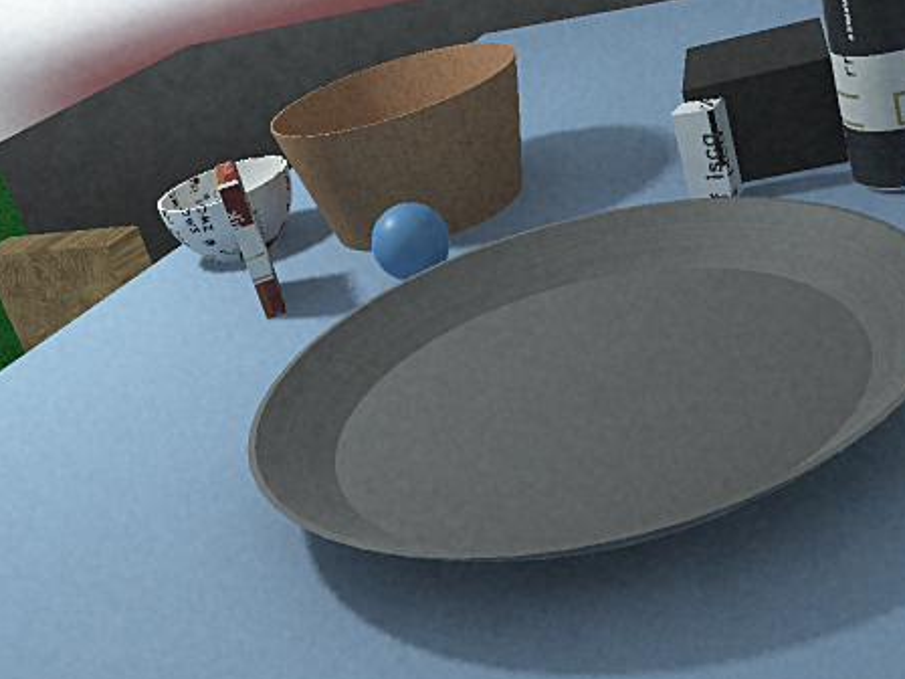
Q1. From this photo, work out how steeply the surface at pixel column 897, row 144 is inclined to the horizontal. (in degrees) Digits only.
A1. 90

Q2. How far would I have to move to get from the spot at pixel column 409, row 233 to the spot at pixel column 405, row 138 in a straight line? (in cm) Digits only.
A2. 6.6

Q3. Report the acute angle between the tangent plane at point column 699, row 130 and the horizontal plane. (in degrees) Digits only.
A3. 90

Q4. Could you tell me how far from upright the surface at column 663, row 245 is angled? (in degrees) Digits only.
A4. 53

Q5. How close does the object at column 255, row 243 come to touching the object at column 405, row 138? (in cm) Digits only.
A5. 3.3

